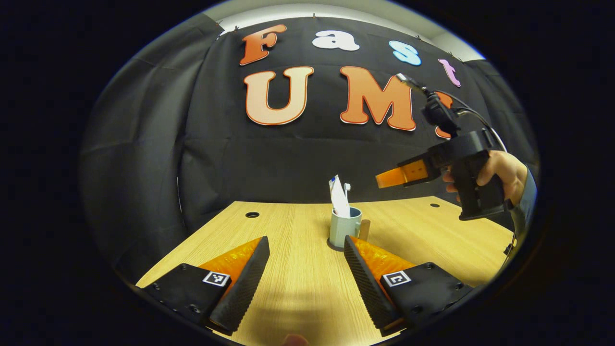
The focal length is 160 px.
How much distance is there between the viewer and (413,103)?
21.31 inches

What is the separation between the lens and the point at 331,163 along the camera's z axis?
65.0 centimetres

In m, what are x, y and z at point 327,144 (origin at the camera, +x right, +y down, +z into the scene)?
(0.086, -0.153, 0.626)

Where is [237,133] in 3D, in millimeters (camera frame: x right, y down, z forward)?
(-310, -215, 609)

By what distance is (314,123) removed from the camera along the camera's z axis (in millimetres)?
600

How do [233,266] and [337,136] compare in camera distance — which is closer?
[233,266]

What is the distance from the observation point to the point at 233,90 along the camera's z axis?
563 millimetres

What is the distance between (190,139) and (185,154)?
0.08 metres

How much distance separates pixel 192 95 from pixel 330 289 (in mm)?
886

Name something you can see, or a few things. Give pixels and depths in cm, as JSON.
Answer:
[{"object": "toothpaste tube", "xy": [339, 196], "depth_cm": 38.5}, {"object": "wooden desktop", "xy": [298, 269], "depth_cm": 27.7}, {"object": "cup", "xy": [344, 228], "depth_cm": 34.2}, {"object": "dark round coaster", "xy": [334, 247], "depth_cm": 35.7}]

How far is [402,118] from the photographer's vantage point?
56.9cm

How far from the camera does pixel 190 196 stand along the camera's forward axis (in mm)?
524

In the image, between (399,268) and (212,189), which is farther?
(212,189)

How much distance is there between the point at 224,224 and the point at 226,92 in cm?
66.7

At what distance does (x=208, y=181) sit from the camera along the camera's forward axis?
60.0 cm

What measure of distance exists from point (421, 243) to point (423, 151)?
53.9 centimetres

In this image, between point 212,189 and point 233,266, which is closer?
point 233,266

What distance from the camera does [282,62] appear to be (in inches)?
20.35
